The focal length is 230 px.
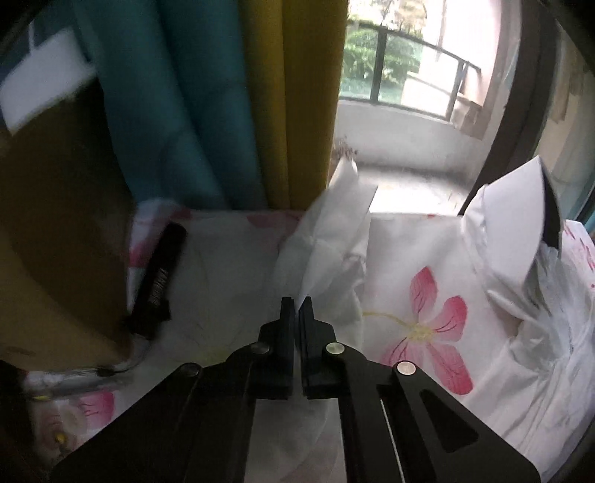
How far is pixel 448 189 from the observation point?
1.57 meters

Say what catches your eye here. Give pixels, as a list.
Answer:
- collar [521,208]
- brown cardboard box [56,238]

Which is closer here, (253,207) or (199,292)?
(199,292)

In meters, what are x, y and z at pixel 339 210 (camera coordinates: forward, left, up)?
(0.153, -0.031, 0.022)

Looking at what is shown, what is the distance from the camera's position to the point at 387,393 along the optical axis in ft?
0.20

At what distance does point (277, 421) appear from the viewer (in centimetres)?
9.2

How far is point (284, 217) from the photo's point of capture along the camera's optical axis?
0.18 meters

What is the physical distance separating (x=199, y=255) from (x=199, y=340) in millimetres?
62

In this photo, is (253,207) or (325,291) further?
(253,207)

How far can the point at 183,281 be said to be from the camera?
0.14m

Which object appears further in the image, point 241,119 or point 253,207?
point 253,207

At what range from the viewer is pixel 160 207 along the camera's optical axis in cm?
16.5

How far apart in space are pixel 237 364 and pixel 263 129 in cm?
10.8

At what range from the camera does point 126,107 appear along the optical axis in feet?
0.26

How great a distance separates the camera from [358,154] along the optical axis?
5.150 feet

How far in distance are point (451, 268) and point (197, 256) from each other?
0.20m

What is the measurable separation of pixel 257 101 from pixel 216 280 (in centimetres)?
11.1

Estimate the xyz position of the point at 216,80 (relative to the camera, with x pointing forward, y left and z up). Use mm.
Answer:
(78, 34, 72)
